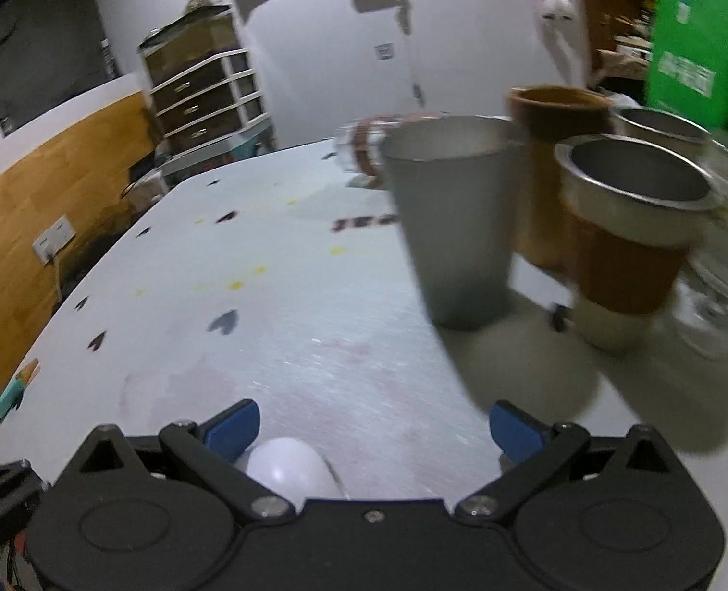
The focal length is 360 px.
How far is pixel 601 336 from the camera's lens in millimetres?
164

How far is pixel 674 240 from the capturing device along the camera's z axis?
10.5 centimetres

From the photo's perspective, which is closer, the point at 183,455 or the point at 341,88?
the point at 183,455

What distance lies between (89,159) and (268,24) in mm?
785

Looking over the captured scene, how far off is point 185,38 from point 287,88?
0.425 metres

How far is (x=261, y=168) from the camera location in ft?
1.922

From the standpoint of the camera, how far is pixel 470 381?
18.2 centimetres

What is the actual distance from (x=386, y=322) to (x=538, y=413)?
11.3 cm

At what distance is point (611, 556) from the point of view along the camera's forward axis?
33 millimetres

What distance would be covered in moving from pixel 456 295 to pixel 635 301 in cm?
9.8

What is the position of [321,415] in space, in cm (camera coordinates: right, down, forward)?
(-2.4, 6.6, 19.0)

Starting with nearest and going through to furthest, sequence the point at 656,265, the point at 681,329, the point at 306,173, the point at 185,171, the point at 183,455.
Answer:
1. the point at 183,455
2. the point at 656,265
3. the point at 681,329
4. the point at 306,173
5. the point at 185,171

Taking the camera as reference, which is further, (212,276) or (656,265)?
(212,276)

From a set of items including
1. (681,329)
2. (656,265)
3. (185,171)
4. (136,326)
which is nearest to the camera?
(656,265)

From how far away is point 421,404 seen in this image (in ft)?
0.588

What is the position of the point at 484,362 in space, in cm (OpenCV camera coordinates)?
(6.7, 3.7, 18.9)

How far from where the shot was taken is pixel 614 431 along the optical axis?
0.134m

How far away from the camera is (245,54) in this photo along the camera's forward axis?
0.987 meters

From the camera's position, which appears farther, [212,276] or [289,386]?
[212,276]

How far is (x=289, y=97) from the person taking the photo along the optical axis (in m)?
1.121

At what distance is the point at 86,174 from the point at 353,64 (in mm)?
1002

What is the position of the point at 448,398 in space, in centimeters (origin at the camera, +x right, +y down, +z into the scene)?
(4.4, 5.4, 17.8)

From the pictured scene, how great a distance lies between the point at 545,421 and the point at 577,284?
0.236 feet
